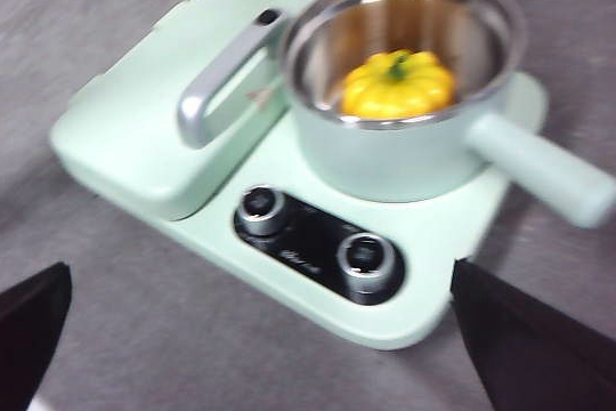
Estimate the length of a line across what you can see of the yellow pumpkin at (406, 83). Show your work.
Real size ≈ 7.9 cm
Endpoints: (341, 88), (454, 81)
Apparent size = √((454 − 341)² + (88 − 81)²) = 113 px
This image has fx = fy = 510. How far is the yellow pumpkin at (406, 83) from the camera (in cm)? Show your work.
Depth = focal length × real size ÷ apparent size = 510 × 7.9 ÷ 113 = 35.7 cm
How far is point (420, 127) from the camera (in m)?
0.30
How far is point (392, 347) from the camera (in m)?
0.32
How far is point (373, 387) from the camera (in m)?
0.34
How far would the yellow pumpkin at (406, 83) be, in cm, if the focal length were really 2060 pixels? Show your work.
Depth = focal length × real size ÷ apparent size = 2060 × 7.9 ÷ 113 = 144.0 cm
